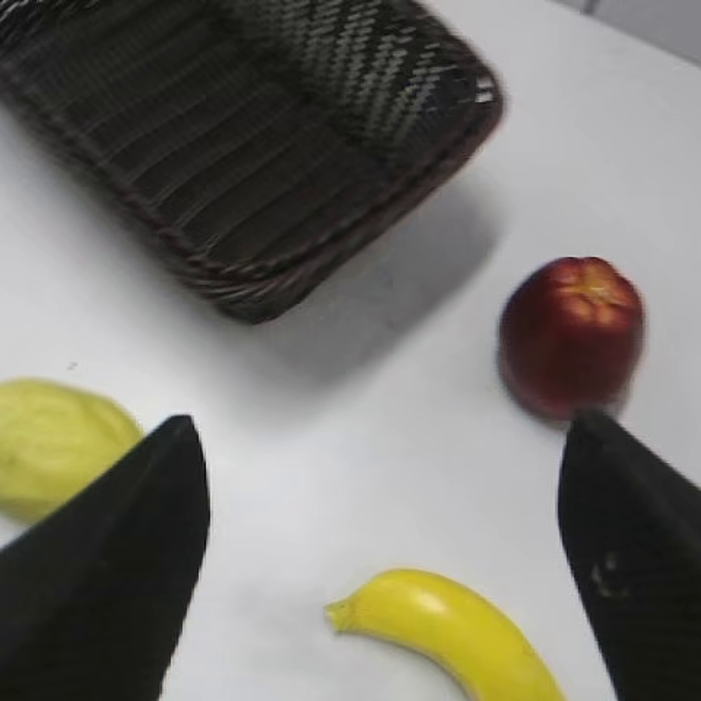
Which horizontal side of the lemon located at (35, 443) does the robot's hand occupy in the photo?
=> right
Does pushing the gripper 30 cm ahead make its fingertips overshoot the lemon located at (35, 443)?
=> yes
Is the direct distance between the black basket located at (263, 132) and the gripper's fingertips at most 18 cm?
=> no
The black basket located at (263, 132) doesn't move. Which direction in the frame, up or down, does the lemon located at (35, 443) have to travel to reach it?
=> up
